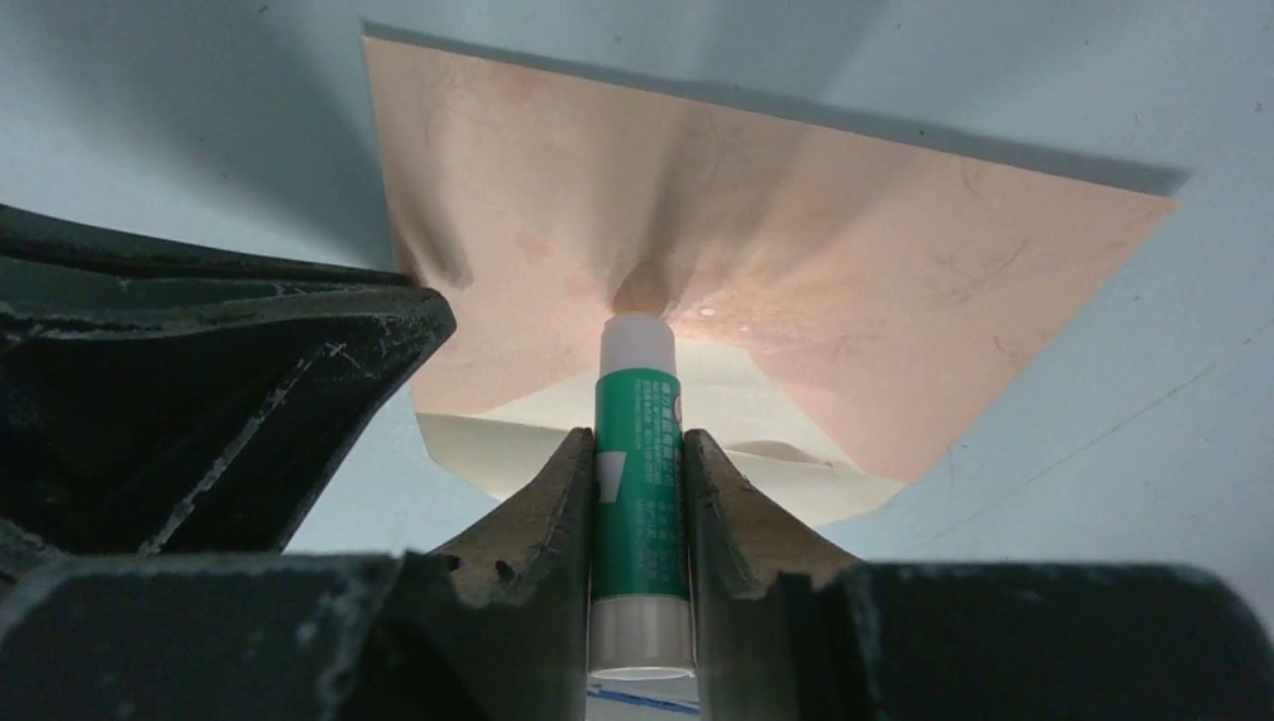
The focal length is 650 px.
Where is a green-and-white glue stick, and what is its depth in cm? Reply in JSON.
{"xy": [637, 436], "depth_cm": 13.3}
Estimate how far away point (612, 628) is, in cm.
11.6
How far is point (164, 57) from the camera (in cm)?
11.9
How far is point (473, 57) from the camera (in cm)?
11.6
